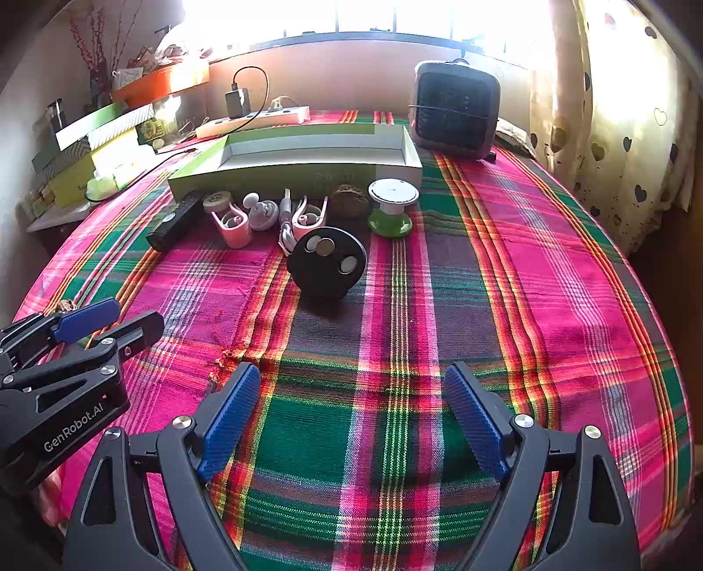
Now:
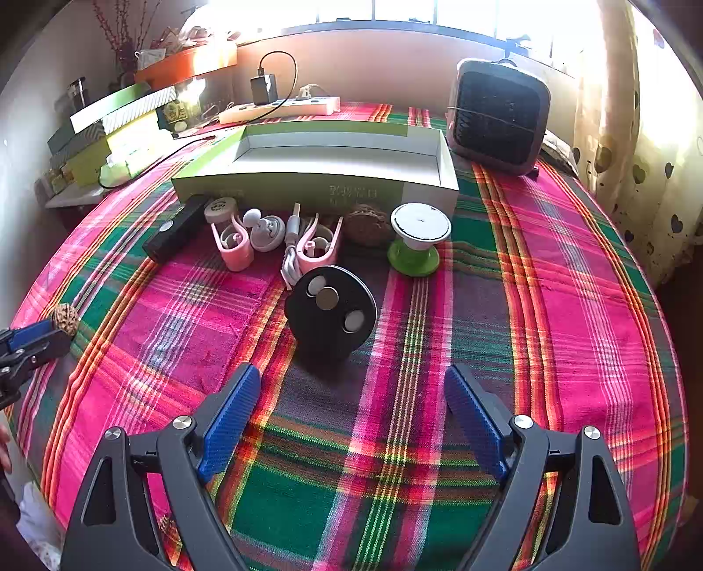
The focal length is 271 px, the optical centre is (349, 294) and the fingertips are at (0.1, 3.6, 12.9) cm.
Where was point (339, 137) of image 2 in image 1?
[314, 139]
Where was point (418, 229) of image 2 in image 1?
[391, 196]
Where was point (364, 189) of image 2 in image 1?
[343, 174]
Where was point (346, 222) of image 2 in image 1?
[330, 199]
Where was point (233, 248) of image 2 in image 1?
[235, 227]
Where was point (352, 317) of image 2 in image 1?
[347, 262]
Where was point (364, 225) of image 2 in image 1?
[346, 200]
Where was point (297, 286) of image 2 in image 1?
[295, 248]
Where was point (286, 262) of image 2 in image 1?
[283, 234]
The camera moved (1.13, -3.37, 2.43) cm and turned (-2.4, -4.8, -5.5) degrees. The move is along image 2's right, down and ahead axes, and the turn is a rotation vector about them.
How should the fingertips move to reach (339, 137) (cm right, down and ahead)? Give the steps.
In image 1: (314, 139)
Lens distortion: too large to triangulate
Estimated depth ≈ 27.7 cm
Right of the camera ≈ -1.1 cm
Down from the camera ≈ -18.3 cm
Offset = (right, down, depth) - fingertips = (-1.1, -18.3, 27.7) - (0.1, 3.6, 12.9) = (-1.2, -21.9, 14.8) cm
Between the fingers? no
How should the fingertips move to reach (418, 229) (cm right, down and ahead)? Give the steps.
In image 1: (391, 196)
Lens distortion: too large to triangulate
Estimated depth ≈ 13.9 cm
Right of the camera ≈ 3.7 cm
Down from the camera ≈ -3.5 cm
Offset = (right, down, depth) - fingertips = (3.7, -3.5, 13.9) - (0.1, 3.6, 12.9) = (3.6, -7.1, 1.0) cm
Between the fingers? no
